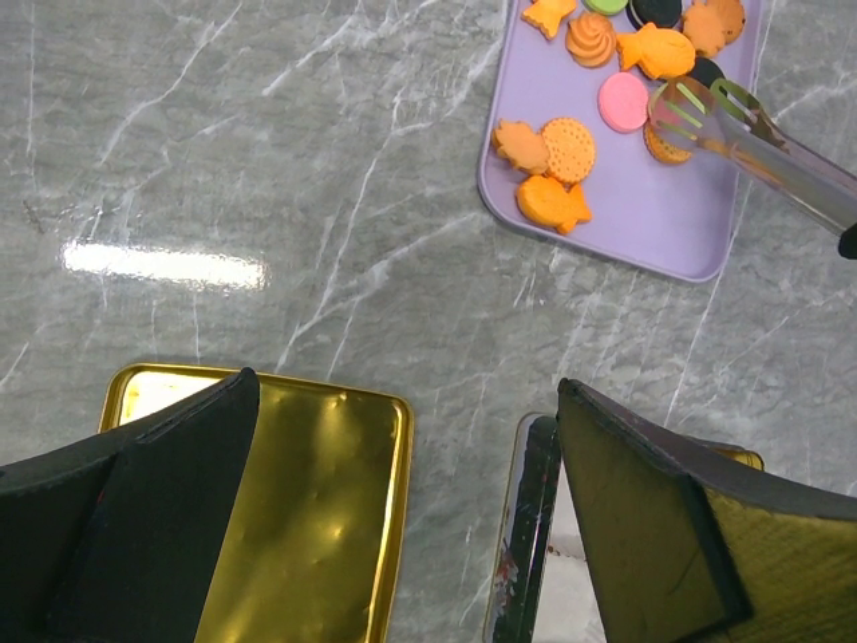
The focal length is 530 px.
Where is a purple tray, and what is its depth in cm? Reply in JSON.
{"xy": [643, 228], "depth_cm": 40.7}
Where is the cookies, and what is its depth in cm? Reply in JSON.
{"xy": [569, 149], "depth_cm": 37.3}
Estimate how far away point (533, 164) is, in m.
0.35
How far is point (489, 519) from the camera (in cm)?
35.9
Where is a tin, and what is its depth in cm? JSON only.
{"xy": [529, 537], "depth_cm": 32.6}
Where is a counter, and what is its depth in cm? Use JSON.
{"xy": [269, 161], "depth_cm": 32.2}
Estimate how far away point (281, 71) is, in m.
0.33
